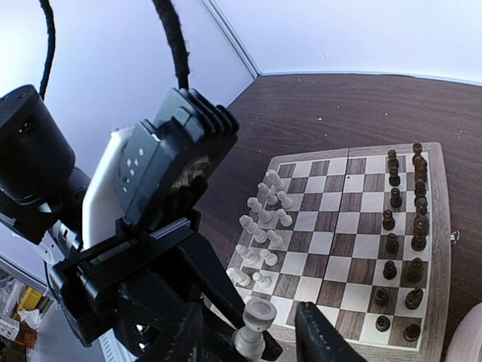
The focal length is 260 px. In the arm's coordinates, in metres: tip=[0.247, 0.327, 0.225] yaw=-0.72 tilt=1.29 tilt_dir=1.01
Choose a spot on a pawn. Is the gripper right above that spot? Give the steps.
Pawn: pixel (388, 222)
Spot straight below the gripper: (252, 317)
Gap right in the image: about 0.084 m
Gap up in the image: about 0.124 m
Image right, in the arm's axes = (cos(yaw), sin(yaw)) = (cos(-0.72), sin(-0.72)) = (0.752, -0.659)
Image up, in the arm's axes = (-sin(yaw), cos(yaw)) = (0.659, 0.752)
Move = gap right * image right + gap up * image up = 0.084 * (0.752, -0.659) + 0.124 * (0.659, 0.752) = (0.145, 0.038) m
New position = tip + move = (0.247, 0.327) + (0.145, 0.038) = (0.392, 0.365) m
Length of the move = sqrt(0.145^2 + 0.038^2) = 0.150 m
Lined up (within 0.02 m)? 0.150 >= 0.02, so no
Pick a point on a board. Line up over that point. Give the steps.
Board: pixel (332, 254)
Spot straight below the gripper: (252, 317)
Gap right in the image: about 0.008 m
Gap up in the image: about 0.118 m
Image right, in the arm's axes = (cos(yaw), sin(yaw)) = (cos(-0.72), sin(-0.72)) = (0.752, -0.659)
Image up, in the arm's axes = (-sin(yaw), cos(yaw)) = (0.659, 0.752)
Move = gap right * image right + gap up * image up = 0.008 * (0.752, -0.659) + 0.118 * (0.659, 0.752) = (0.084, 0.083) m
New position = tip + move = (0.247, 0.327) + (0.084, 0.083) = (0.331, 0.410) m
Length of the move = sqrt(0.084^2 + 0.083^2) = 0.118 m
Already lined up (within 0.02 m)? 0.118 >= 0.02, so no
